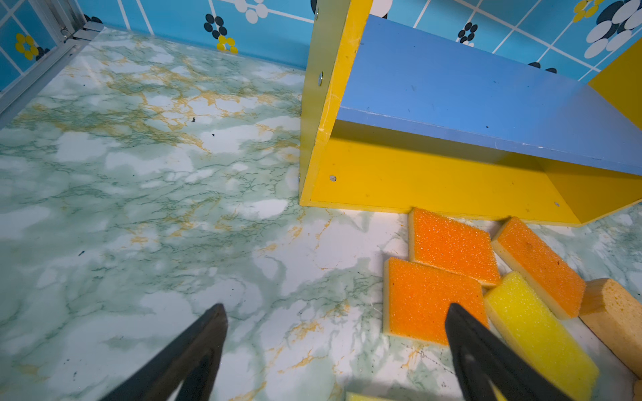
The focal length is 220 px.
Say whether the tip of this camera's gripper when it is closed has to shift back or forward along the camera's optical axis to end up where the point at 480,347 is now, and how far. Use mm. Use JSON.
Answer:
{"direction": "back", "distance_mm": 23}

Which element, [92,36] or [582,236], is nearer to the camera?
[92,36]

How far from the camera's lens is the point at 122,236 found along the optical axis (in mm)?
217

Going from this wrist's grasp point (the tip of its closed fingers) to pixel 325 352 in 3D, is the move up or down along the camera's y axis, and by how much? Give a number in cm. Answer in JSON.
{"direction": "down", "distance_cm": 9.2}

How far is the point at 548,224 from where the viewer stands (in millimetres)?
390

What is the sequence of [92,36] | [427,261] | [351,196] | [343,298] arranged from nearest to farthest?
[343,298] < [427,261] < [351,196] < [92,36]

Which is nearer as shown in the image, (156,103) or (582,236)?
(156,103)

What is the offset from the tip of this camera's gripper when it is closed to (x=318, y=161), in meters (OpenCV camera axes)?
(-0.013, -0.075, 0.125)

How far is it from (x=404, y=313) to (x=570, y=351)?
0.664 ft

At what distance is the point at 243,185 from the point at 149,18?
381 millimetres

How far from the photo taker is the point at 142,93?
0.317m

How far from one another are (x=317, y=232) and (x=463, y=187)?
0.847ft

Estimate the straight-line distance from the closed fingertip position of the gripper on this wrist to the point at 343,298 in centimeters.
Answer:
15.5

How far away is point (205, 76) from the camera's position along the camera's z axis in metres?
0.368

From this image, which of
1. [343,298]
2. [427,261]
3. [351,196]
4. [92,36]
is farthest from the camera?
[92,36]

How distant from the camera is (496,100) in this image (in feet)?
0.859

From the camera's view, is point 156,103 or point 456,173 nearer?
point 156,103

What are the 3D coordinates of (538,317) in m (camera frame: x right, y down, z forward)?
(0.244, 0.144, 0.266)

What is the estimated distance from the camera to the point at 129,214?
0.751 feet

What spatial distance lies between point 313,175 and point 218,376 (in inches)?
7.13

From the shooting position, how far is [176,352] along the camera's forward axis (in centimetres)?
6.9

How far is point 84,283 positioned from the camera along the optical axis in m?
0.191

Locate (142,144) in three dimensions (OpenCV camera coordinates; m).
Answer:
(-0.232, -0.050, 0.274)

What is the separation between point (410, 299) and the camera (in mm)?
237

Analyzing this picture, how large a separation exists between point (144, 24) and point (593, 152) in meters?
0.705

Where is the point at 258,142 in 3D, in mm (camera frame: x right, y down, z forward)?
(-104, -62, 322)

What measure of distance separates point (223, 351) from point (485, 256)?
31.4cm
